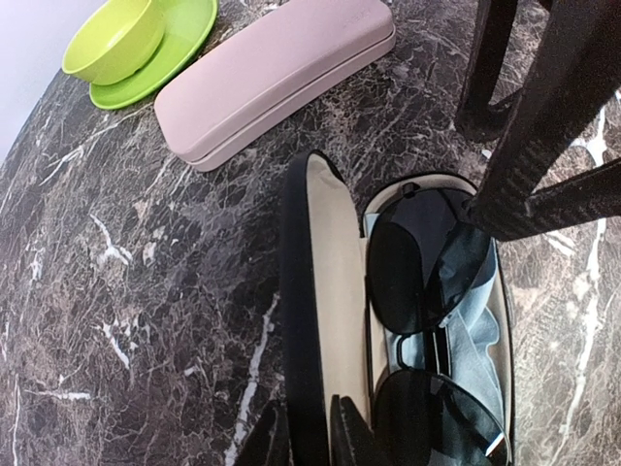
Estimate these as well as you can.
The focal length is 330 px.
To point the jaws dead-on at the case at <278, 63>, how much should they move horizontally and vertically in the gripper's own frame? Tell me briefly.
Move 2 centimeters left and 11 centimeters up.

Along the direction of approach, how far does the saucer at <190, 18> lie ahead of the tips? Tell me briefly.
The saucer: 25 centimeters.

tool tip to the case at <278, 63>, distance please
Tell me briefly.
18 centimeters, roughly.

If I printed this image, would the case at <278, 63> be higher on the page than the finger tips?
Yes.

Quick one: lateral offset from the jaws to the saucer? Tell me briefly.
11 centimeters left, approximately.

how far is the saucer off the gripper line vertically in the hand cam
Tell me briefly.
Move 17 centimeters up.

